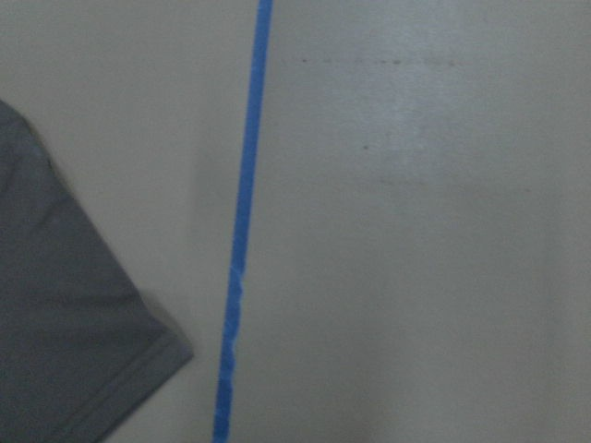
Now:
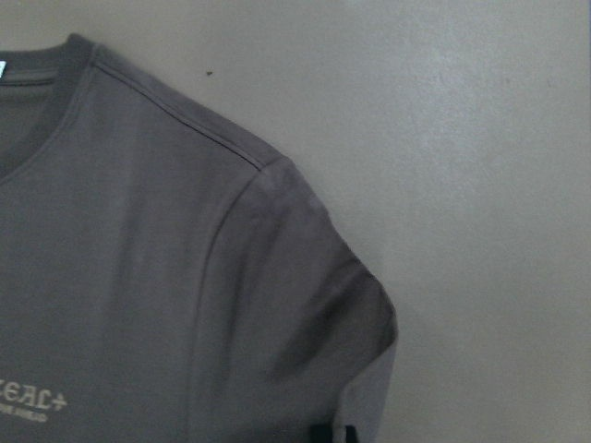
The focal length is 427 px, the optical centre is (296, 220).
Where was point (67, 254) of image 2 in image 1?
out of view
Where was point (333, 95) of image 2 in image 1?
[66, 69]
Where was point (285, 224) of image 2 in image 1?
[20, 171]
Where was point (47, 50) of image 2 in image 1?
out of view
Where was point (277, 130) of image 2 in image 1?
[22, 97]
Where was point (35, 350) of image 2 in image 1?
out of view
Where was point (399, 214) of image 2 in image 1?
[103, 161]
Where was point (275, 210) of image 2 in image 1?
[14, 160]
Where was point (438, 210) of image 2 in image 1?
[131, 158]
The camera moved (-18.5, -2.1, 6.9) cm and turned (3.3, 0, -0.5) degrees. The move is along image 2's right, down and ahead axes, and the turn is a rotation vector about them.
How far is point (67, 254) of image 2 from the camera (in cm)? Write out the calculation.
Match in image 1: out of view, so can't triangulate
Depth by eye ≈ 23.9 cm
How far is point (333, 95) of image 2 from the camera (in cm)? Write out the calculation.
Match in image 1: (66, 69)
Lens distortion: small
With the camera's turn undone = (66, 69) rotated by (-3.3, 0, 0.5) degrees = (71, 94)
Parallax in x = 71 - 333 = -262 px
Pixels from centre = 71 - 296 = -225 px
Depth = (focal length × move right - pixels from centre × move ahead) / parallax = (427 × (-18.5) - (-225) × 6.9) / (-262) = (-7899.5 - (-1552.5)) / (-262) = -6347 / (-262) = 24.2 cm
